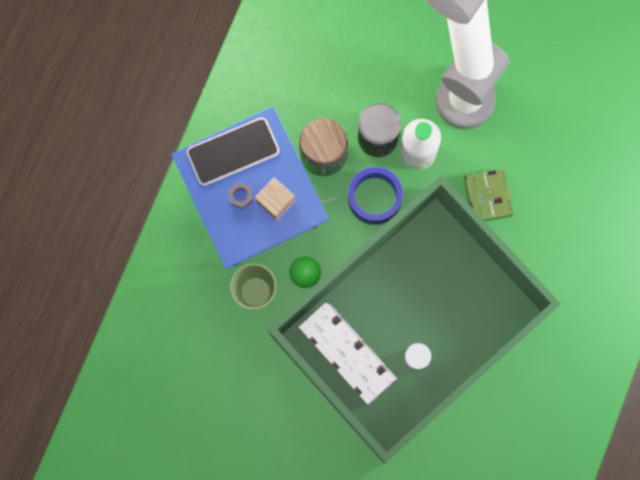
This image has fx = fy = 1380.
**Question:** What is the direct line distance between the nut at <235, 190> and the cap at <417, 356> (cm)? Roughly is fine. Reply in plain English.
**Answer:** Straight-line distance, the nut at <235, 190> to the cap at <417, 356>: 43 cm.

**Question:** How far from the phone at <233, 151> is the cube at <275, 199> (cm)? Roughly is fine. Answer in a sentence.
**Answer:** The vector from the cube at <275, 199> to the phone at <233, 151> has a length of 13 cm.

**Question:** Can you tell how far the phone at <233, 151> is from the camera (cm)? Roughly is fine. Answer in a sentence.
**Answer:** Along the camera's viewing axis, the phone at <233, 151> is 237 cm out.

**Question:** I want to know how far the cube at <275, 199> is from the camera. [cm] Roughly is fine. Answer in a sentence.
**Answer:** As far as I can tell, the cube at <275, 199> is 232 cm from the camera.

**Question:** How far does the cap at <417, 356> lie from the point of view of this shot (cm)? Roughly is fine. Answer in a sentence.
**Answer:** The cap at <417, 356> is at a depth of 240 cm.

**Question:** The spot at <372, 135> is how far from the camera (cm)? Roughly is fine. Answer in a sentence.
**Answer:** In camera coordinates, the spot at <372, 135> has a depth of 239 cm.

